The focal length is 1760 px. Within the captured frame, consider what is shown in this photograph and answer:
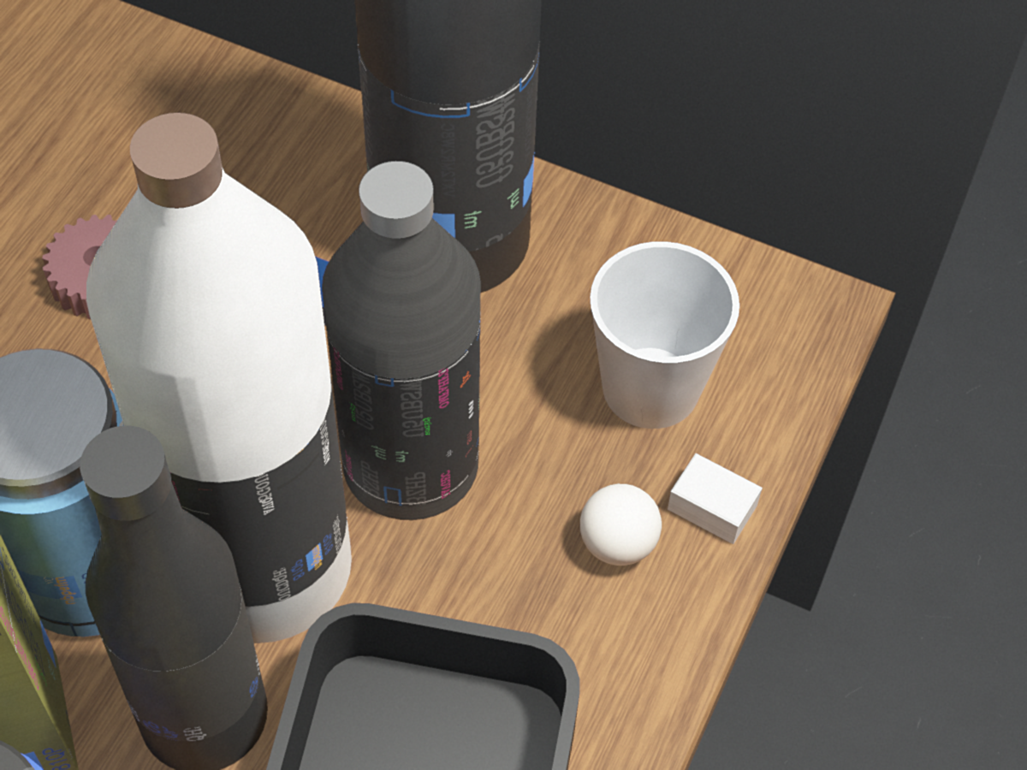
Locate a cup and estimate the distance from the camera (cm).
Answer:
[660, 322], 92.2 cm

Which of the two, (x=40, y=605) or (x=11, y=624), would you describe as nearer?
(x=11, y=624)

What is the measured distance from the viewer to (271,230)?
65.2cm

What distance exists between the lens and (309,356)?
685mm

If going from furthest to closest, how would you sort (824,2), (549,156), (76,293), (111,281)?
(549,156) → (824,2) → (76,293) → (111,281)

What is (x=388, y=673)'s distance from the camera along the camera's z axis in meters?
0.834

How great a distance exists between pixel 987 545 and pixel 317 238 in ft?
3.219

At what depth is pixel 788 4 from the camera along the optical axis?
110.4 cm

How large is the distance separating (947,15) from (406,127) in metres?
0.386

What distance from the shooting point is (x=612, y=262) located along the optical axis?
2.873 feet

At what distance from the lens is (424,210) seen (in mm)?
717

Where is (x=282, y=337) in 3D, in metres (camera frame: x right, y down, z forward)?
(-0.086, -0.018, 0.657)

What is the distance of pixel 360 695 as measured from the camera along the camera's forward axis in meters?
0.827

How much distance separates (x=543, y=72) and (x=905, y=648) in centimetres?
72.3

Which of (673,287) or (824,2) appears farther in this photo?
(824,2)

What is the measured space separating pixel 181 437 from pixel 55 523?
95 millimetres

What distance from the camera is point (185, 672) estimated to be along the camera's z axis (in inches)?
28.19

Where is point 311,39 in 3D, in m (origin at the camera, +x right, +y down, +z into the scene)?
(-0.155, -0.264, 1.345)
